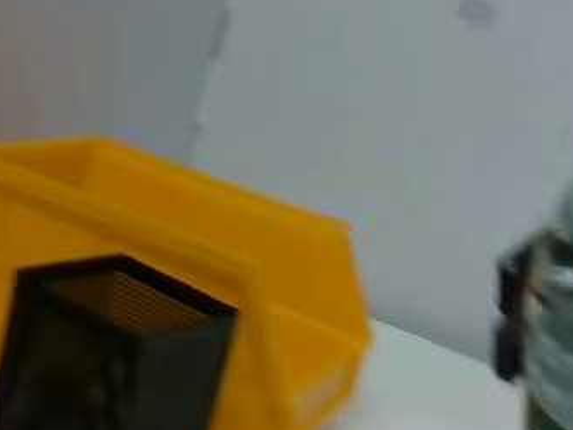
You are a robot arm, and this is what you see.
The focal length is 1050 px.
does the surface at [185, 68] sit closer to the lens than the surface at [295, 296] does
Yes or no? -> No
The surface at [363, 156] is how far from the camera in meters? A rough figure will do. -> 0.88
Which is the more distant of the surface at [560, 88] and the surface at [50, 199]? -> surface at [560, 88]
does the camera sit more than 2 m from the surface at [451, 242]
Yes or no? -> No
How far off is the surface at [473, 313] from whoever took this picture in meters? A rough figure will do. -> 0.88
what is distance between the surface at [50, 199] and the surface at [473, 313]
Use meters. A rough figure will do. -> 0.45
